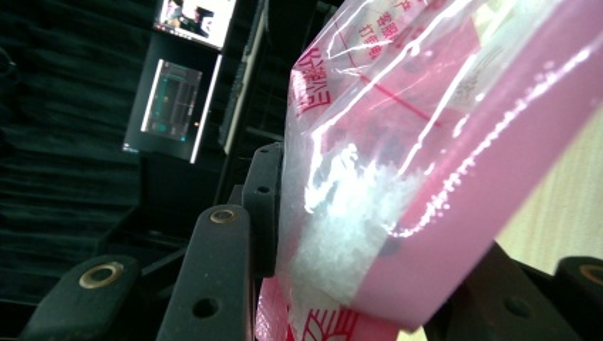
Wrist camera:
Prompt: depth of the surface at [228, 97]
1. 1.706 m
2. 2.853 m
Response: 1.

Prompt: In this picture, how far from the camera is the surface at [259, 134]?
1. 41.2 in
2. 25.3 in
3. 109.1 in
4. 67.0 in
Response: 4.

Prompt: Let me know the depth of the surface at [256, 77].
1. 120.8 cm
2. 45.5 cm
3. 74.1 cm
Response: 1.

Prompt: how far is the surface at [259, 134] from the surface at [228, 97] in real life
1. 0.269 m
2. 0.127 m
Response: 1.

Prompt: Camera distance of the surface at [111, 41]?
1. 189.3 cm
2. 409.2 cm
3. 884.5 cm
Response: 1.

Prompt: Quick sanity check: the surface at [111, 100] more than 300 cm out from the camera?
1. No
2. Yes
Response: 1.

